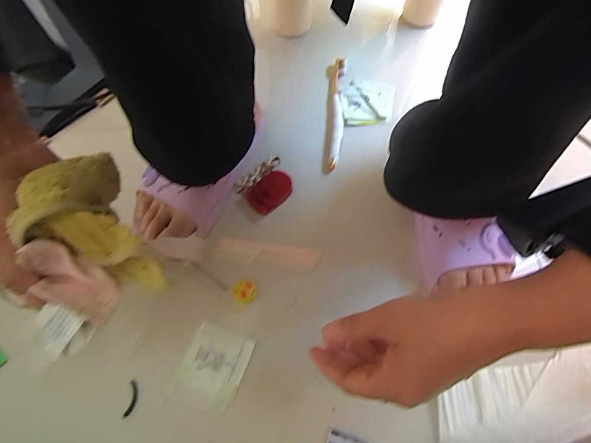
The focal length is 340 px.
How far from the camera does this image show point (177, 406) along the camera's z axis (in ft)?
1.060

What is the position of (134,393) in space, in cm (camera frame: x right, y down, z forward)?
(-15.4, 16.4, 32.8)

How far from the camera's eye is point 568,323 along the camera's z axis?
169mm

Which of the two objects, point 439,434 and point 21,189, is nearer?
point 21,189

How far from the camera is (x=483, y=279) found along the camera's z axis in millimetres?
349

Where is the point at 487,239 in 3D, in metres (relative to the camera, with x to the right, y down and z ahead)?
(0.194, 0.019, 0.347)

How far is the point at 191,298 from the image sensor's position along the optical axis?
1.185 ft

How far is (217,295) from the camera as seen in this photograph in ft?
1.194

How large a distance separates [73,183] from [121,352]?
196mm

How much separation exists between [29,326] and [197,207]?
20.1 centimetres

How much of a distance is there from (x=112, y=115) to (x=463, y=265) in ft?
1.587

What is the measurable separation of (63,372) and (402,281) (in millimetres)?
343

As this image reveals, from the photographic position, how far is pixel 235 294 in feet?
1.192

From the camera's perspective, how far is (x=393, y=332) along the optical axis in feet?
0.680

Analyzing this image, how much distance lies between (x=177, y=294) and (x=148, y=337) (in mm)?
49

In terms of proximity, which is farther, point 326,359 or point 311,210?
point 311,210

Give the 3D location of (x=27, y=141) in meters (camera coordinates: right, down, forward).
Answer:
(-0.189, -0.057, 0.243)

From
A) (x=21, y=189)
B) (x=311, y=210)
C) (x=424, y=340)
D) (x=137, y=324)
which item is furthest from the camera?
(x=311, y=210)

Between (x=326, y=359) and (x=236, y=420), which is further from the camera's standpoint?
(x=236, y=420)

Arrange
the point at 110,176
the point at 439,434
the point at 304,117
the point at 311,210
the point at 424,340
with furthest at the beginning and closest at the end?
1. the point at 304,117
2. the point at 311,210
3. the point at 439,434
4. the point at 110,176
5. the point at 424,340

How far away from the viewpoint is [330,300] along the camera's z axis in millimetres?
367

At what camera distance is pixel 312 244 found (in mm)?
389

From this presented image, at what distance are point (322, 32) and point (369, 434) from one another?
0.553 meters
